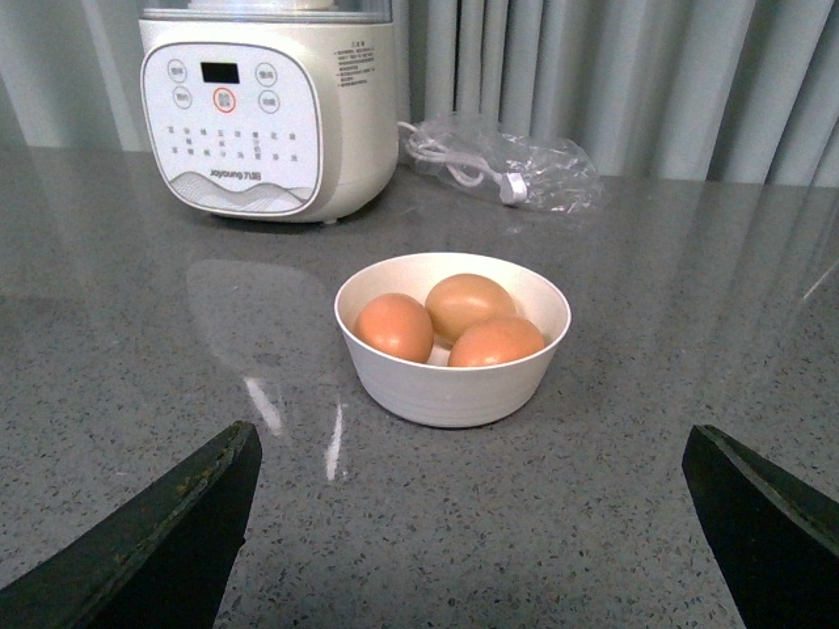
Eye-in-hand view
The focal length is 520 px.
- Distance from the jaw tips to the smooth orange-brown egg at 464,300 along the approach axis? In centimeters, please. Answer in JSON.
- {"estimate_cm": 17}
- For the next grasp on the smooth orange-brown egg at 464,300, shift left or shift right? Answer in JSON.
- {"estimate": "right"}
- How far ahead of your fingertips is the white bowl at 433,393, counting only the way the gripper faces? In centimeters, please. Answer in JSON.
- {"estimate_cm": 11}
